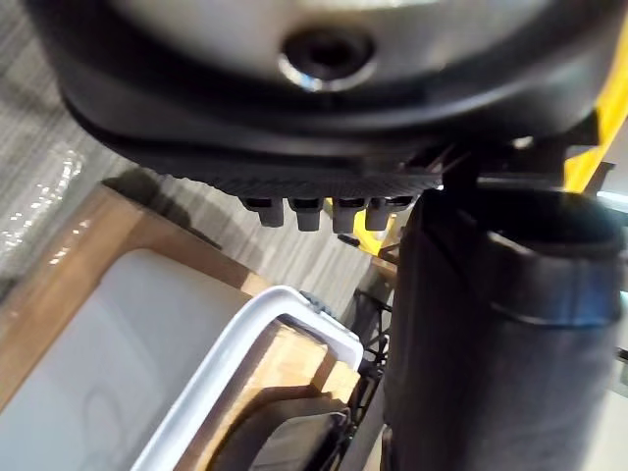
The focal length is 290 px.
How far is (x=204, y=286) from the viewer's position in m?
0.378

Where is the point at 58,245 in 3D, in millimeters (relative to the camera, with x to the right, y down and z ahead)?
(-517, -12, 563)

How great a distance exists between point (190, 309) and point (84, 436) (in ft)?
0.676

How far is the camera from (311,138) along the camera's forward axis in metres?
0.052

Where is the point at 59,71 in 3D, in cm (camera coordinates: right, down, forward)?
(-4.3, -2.9, 4.6)

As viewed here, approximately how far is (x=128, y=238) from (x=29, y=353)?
0.894ft

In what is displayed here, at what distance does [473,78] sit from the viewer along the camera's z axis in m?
0.044

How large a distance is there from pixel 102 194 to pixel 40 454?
421 millimetres

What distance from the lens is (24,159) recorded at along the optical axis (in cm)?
51.0

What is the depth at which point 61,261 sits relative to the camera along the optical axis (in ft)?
1.778

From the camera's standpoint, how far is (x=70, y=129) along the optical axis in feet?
1.787

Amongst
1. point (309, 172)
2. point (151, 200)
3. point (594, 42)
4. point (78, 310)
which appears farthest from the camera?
point (151, 200)

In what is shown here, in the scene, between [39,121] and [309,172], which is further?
[39,121]

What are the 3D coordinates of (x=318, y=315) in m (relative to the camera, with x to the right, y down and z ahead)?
(-0.012, 0.085, 0.390)

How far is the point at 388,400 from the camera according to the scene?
0.085 metres

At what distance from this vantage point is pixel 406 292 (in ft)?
0.231

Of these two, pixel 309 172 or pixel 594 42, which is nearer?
pixel 594 42

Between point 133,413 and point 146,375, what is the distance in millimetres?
41

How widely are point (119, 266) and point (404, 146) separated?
1.868 feet

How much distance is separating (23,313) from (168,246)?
1.026 feet

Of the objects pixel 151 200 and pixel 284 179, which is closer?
pixel 284 179

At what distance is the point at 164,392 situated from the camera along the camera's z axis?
326 mm

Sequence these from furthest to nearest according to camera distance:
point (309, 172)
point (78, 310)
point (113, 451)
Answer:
point (78, 310), point (113, 451), point (309, 172)
